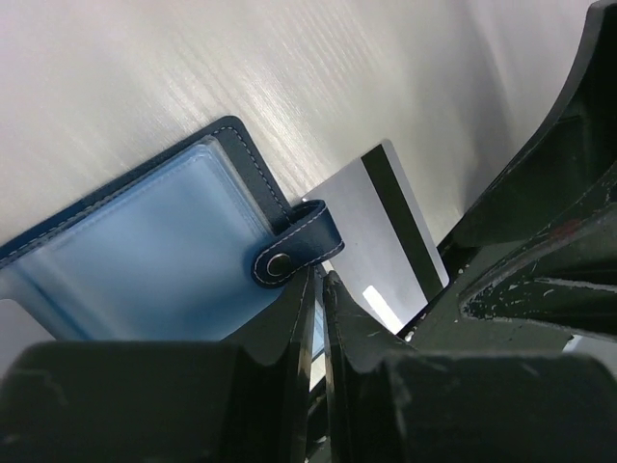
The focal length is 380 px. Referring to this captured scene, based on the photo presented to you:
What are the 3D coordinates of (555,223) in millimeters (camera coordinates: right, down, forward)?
(85, -3, 132)

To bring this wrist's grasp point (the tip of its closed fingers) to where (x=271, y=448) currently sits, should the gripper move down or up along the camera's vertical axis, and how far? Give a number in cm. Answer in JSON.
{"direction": "down", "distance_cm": 1.8}

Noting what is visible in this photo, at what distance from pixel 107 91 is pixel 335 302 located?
0.316ft

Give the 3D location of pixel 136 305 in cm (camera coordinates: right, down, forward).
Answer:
(-5.6, 2.3, 11.9)

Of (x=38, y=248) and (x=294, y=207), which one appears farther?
(x=294, y=207)

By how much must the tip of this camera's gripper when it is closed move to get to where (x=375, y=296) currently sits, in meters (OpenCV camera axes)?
(0.029, 0.012, 0.031)

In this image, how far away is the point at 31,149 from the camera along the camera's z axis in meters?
0.110

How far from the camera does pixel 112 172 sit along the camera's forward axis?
0.396 ft

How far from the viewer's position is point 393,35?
0.540ft

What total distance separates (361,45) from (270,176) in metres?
0.071

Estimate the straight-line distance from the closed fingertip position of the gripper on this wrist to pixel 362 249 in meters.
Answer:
0.033

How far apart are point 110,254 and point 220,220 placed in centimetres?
3.5

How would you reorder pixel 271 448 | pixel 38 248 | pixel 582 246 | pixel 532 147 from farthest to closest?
pixel 532 147
pixel 582 246
pixel 38 248
pixel 271 448

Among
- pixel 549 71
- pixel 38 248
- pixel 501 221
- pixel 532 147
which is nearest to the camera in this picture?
pixel 38 248

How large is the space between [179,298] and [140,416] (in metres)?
0.100

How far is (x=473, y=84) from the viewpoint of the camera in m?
0.192

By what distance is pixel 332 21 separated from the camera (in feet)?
0.491

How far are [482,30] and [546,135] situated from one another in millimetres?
65

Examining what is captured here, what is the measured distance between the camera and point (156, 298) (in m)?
0.121

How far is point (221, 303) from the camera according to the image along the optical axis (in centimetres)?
13.3

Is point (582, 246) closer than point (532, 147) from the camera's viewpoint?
Yes

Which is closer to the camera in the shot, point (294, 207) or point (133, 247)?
point (133, 247)

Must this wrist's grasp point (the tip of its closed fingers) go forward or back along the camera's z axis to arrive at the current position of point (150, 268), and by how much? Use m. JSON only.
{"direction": "back", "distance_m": 0.030}

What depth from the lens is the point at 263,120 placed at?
14.2cm

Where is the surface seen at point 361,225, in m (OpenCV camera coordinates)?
(0.021, -0.003, 0.170)

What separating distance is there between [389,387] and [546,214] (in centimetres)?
18.7

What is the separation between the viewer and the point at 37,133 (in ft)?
0.362
